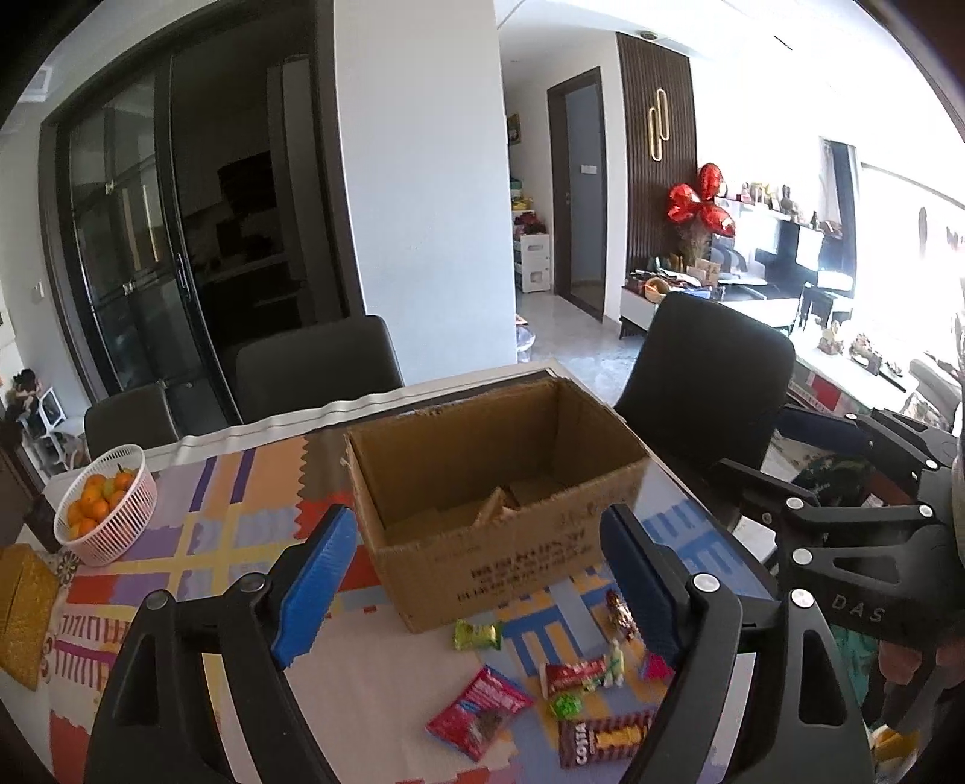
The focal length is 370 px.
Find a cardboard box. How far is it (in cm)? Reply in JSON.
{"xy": [460, 505], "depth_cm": 43.2}
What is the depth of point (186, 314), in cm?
117.2
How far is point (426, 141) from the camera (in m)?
1.044
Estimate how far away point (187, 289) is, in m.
1.119
